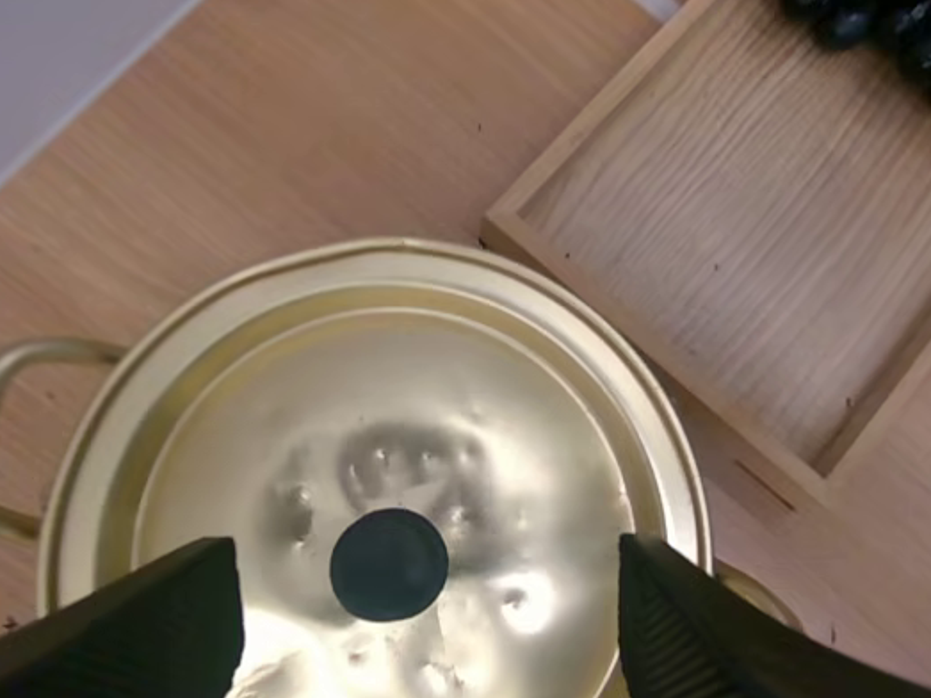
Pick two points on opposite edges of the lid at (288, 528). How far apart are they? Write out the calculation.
Physical size ≈ 16.7 cm
Edges: (45, 528), (705, 528)
Size in the image = 705 − 45 = 660 px
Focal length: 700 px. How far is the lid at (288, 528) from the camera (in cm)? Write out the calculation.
Depth = focal length × physical size ÷ size in the image = 700 × 16.7 ÷ 660 = 17.7 cm
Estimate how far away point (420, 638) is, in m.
0.173
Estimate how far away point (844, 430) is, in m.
0.258
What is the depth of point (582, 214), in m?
0.264
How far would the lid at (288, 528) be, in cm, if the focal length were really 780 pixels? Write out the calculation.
Depth = focal length × physical size ÷ size in the image = 780 × 16.7 ÷ 660 = 19.7 cm
